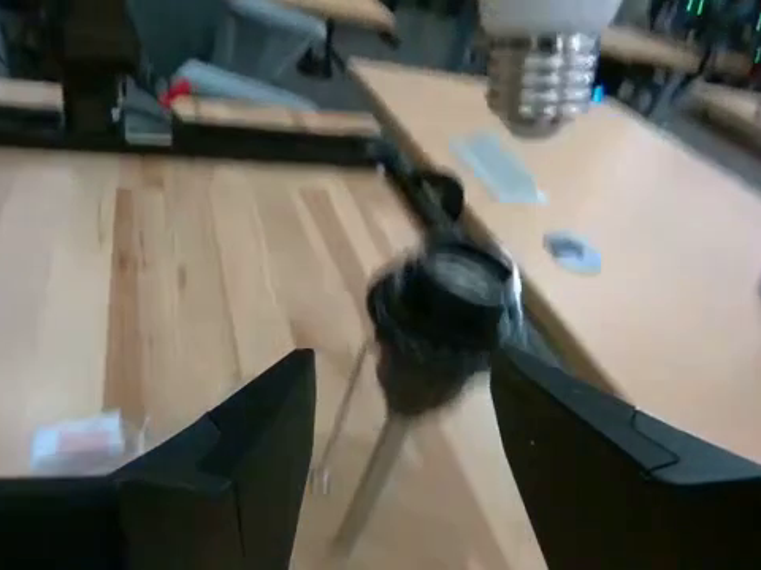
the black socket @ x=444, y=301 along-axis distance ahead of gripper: 37 millimetres
